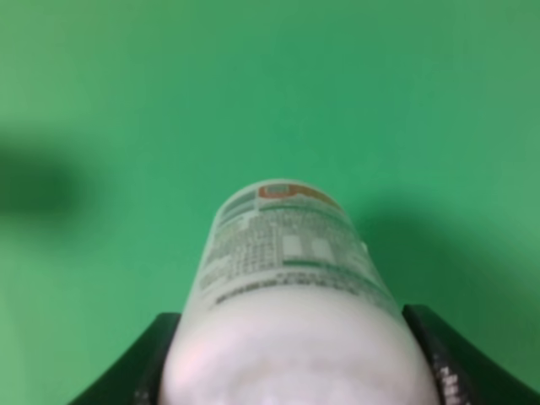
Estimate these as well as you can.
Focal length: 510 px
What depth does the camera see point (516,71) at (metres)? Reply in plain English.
From the viewpoint of this photo, point (516,71) is 0.29 metres away.
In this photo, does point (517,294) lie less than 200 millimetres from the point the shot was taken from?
no
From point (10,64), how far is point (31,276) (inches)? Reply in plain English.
A straight line from point (10,64) to point (31,276) would be 5 inches long.
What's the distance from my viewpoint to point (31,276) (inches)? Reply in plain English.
Point (31,276) lies at roughly 12 inches from the camera.
